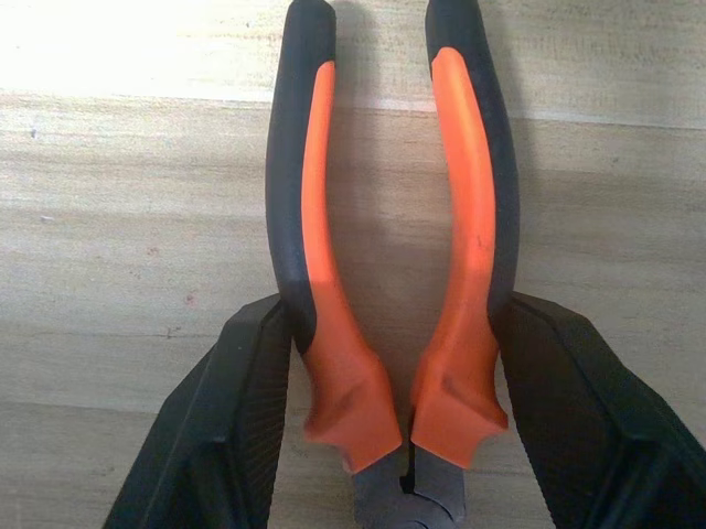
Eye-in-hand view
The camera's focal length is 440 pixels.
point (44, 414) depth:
0.11 metres
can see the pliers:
yes
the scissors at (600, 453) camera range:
not in the image
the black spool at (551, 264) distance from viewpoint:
can't see any black spool
